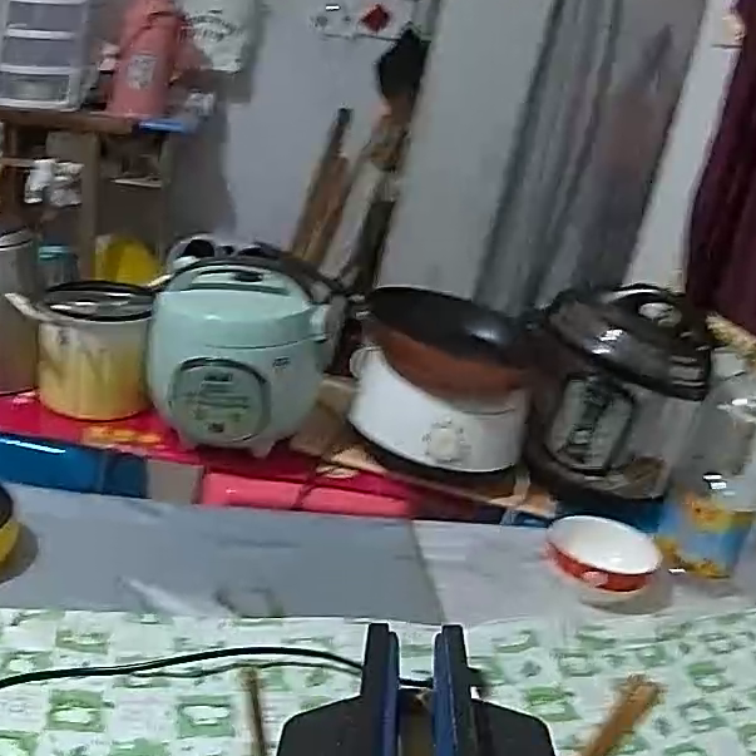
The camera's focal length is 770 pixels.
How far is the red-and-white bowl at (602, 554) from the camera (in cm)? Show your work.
True size: about 12.1 cm
Opposite edges: (548, 532), (652, 579)
Size in pixels = sqrt((652 - 548)^2 + (579 - 532)^2) = 114 px
Depth = focal length * true size / size in pixels = 770 * 12.1 / 114 = 81.7 cm
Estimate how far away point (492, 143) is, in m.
2.173
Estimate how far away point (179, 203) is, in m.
2.280
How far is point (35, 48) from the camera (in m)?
1.644
